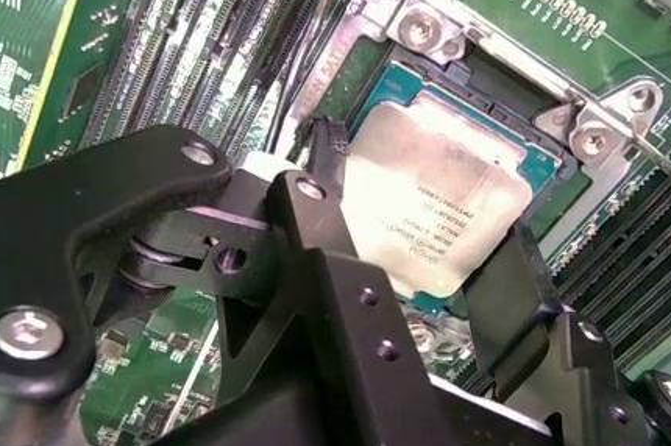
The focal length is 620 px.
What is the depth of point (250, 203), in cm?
11.6
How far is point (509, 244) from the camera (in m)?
0.150
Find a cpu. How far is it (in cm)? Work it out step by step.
Location: (440, 200)
Endpoints: (349, 148), (503, 235)
Apparent size = sqrt((503 - 349)**2 + (235 - 148)**2) = 177 px
Actual size ~ 4.4 cm
Depth = focal length * actual size / apparent size = 620 * 4.4 / 177 = 15.4 cm
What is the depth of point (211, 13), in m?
0.130
